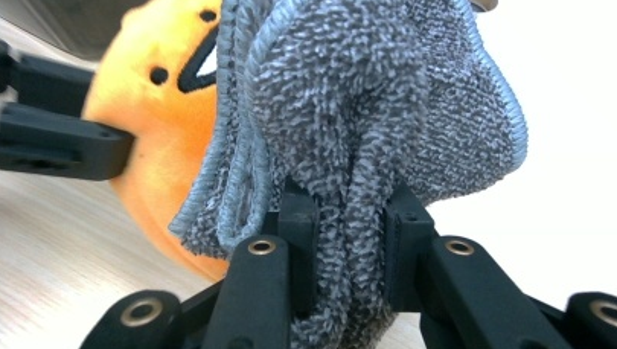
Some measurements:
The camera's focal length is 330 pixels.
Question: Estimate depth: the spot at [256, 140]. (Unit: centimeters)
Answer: 8.6 cm

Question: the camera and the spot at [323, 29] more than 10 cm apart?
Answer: No

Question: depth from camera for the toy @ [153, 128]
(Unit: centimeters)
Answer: 11.6 cm

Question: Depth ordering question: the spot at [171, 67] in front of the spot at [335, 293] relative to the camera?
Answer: No

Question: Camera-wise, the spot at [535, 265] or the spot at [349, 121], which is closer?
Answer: The spot at [349, 121]

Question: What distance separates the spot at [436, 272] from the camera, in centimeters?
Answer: 6.6 cm

